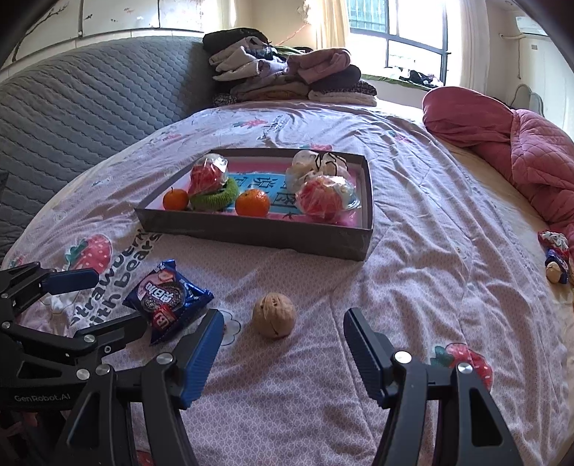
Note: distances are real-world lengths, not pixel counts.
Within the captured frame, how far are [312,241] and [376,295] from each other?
0.262ft

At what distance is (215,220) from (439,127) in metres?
0.840

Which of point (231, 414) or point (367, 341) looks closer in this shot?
point (367, 341)

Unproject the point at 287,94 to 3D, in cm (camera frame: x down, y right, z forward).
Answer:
(-82.1, 0.3, 116.4)

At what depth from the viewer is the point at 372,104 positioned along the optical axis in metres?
1.068

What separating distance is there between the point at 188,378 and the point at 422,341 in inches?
6.28

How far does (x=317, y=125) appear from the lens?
62.0 centimetres

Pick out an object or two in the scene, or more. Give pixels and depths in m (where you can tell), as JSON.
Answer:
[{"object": "grey padded headboard", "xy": [65, 106]}, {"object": "walnut", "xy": [275, 315], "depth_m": 0.149}]

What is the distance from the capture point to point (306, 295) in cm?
18.7

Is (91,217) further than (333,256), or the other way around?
(91,217)

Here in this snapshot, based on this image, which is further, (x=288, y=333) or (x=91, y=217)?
(x=91, y=217)

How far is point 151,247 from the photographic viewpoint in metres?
0.244

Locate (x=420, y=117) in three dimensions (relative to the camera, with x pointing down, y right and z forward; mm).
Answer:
(-620, 692, 929)

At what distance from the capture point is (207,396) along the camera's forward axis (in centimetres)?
12.2

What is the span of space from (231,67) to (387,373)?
1532 mm

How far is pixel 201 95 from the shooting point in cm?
113.2

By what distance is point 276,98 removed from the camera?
3.872ft

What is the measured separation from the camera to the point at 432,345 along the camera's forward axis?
5.30 inches
